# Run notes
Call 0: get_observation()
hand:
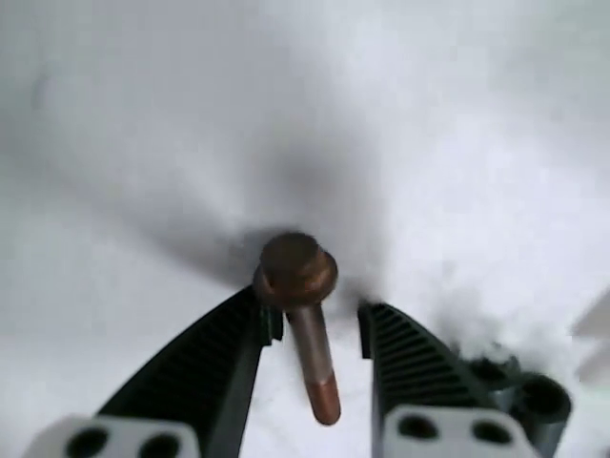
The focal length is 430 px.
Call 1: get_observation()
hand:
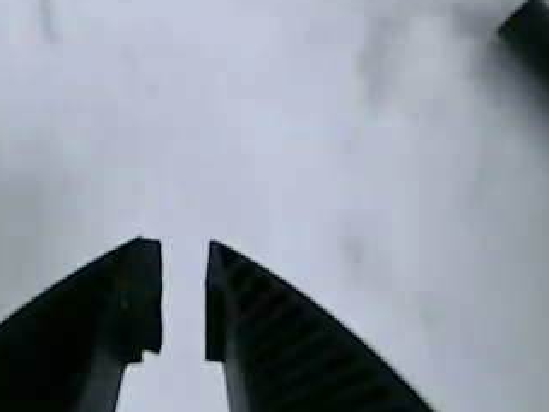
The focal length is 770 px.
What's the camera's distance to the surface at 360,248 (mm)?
approximately 198 mm
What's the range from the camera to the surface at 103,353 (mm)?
approximately 109 mm
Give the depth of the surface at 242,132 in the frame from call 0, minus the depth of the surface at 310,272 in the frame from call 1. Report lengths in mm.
-108 mm
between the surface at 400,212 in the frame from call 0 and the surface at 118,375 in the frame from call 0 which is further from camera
the surface at 118,375 in the frame from call 0
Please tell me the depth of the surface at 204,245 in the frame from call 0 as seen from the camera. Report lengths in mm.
approximately 107 mm
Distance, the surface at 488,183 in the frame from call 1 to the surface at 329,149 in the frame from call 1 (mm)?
approximately 39 mm
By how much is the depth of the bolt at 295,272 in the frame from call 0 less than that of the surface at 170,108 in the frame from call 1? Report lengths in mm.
103 mm
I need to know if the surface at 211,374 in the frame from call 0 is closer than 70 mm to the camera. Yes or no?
no
